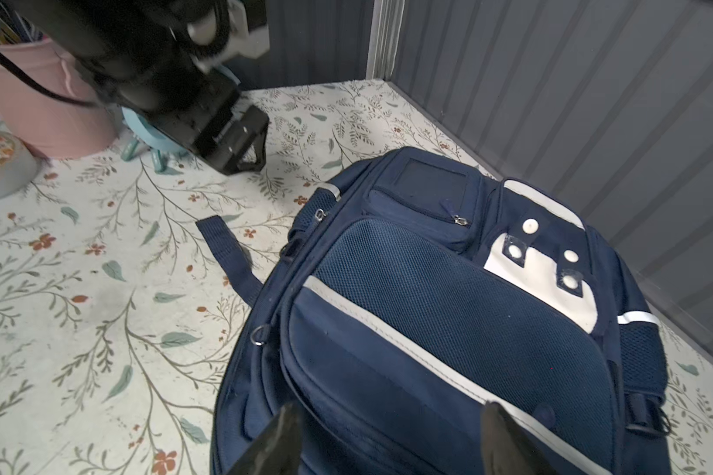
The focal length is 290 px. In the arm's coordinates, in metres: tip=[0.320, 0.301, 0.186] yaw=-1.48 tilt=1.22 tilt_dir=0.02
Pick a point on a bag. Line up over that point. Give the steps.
Bag: at (446, 296)
Spot straight below the gripper: (351, 474)
Offset right in the picture ~ 0.064 m
Offset up in the picture ~ 0.112 m
Picture right, in the arm's axes = (cos(yaw), sin(yaw)) = (cos(-1.48), sin(-1.48)) = (0.091, -0.996)
Picture up, in the arm's axes = (-sin(yaw), cos(yaw)) = (0.996, 0.091)
Move = offset right * picture right + offset up * picture up = 0.064 * (0.091, -0.996) + 0.112 * (0.996, 0.091) = (0.117, -0.054) m
Target = tip + move = (0.320, 0.301) + (0.117, -0.054) = (0.437, 0.247) m
Distance to move = sqrt(0.117**2 + (-0.054)**2) = 0.129 m
Lined up before the move (within 0.02 m)? 0.129 >= 0.02, so no
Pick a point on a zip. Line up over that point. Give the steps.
Zip: at (451, 218)
Spot straight below the gripper: (351, 474)
Offset right in the picture ~ 0.082 m
Offset up in the picture ~ 0.206 m
Picture right, in the arm's axes = (cos(yaw), sin(yaw)) = (cos(-1.48), sin(-1.48)) = (0.091, -0.996)
Picture up, in the arm's axes = (-sin(yaw), cos(yaw)) = (0.996, 0.091)
Move = offset right * picture right + offset up * picture up = 0.082 * (0.091, -0.996) + 0.206 * (0.996, 0.091) = (0.213, -0.063) m
Target = tip + move = (0.320, 0.301) + (0.213, -0.063) = (0.533, 0.238) m
Distance to move = sqrt(0.213**2 + (-0.063)**2) = 0.222 m
Lined up before the move (within 0.02 m)? 0.222 >= 0.02, so no
